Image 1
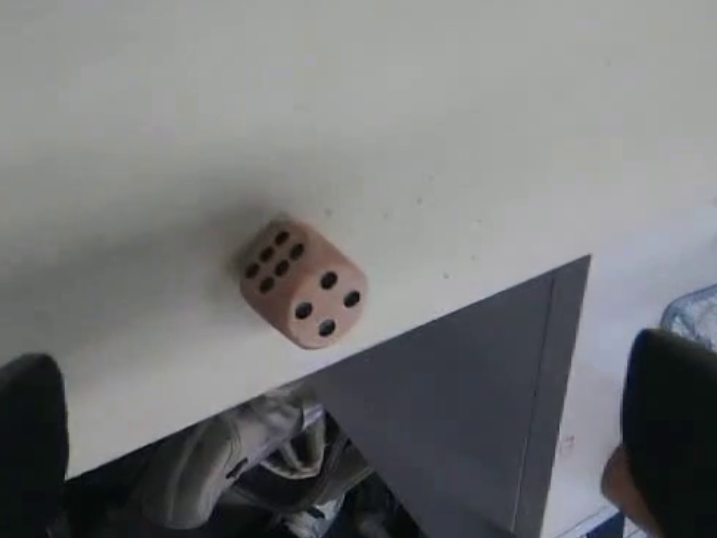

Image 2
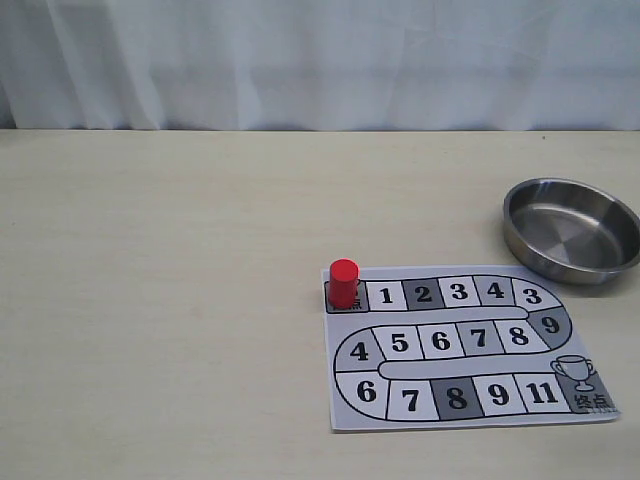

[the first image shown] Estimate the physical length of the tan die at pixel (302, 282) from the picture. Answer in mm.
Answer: ~40 millimeters
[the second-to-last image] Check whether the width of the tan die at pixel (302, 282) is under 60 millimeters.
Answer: Yes
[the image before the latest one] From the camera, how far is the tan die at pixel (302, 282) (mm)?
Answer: ~203 millimeters
